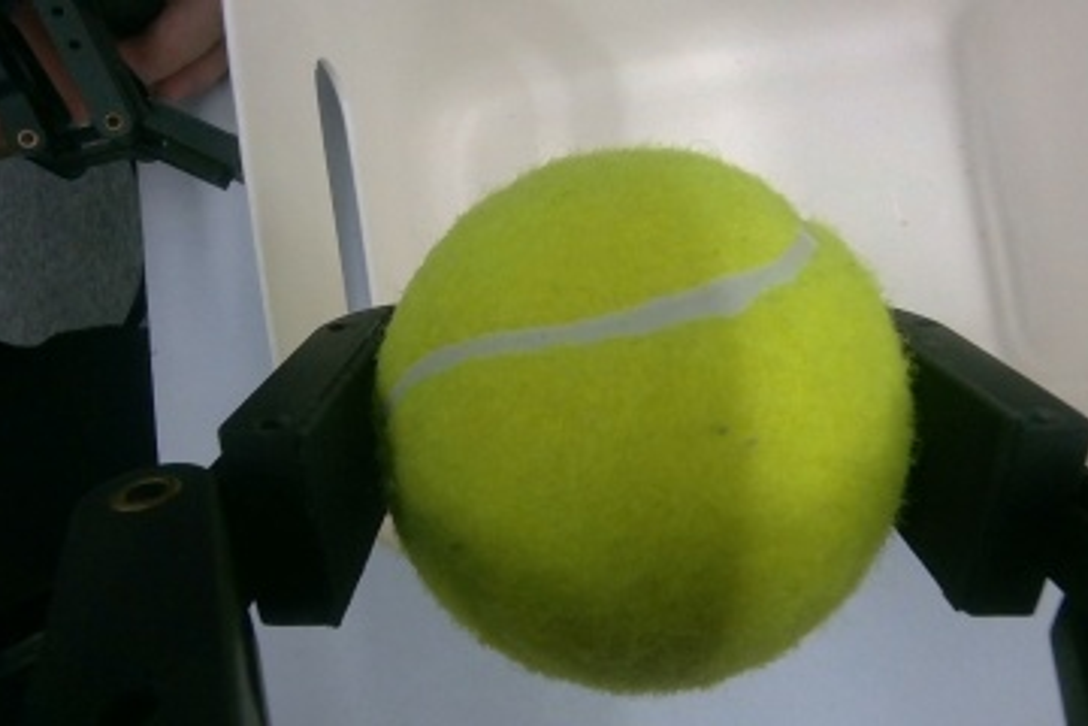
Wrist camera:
How much is the width of the yellow-green tennis ball? Answer in a sentence. -> To fit around the yellow-green tennis ball, the fingers should spread 62 mm.
What's the distance to the yellow-green tennis ball from the camera position? Tell me briefly. -> The depth at the yellow-green tennis ball is 66 mm.
